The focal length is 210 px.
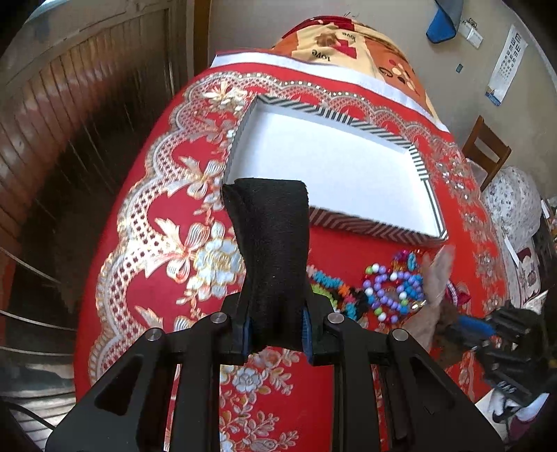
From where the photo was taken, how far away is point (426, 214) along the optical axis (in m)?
0.31

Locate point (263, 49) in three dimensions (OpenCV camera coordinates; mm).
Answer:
(-31, -430, 383)

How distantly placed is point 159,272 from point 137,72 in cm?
46.0

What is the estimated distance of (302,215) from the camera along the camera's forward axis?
106 millimetres

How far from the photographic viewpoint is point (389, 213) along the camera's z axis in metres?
0.29

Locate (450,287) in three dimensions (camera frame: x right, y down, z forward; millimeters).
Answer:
(254, 87, 227)

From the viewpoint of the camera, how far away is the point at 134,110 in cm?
36.3

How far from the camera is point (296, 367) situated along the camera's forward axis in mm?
177

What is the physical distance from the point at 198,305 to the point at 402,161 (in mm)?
430

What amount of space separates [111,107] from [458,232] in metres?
0.73

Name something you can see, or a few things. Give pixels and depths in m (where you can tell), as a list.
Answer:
- wooden chair [487, 153]
- wooden panelled wall [87, 122]
- striped box [366, 223]: 0.233 m

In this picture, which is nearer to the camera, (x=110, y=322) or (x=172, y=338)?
(x=172, y=338)

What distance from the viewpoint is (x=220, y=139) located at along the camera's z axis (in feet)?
0.99

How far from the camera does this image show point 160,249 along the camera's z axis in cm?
20.8

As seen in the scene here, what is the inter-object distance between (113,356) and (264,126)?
1.253 ft

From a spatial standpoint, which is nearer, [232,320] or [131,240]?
[232,320]

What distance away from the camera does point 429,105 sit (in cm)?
50.8

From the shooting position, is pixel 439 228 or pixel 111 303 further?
pixel 439 228
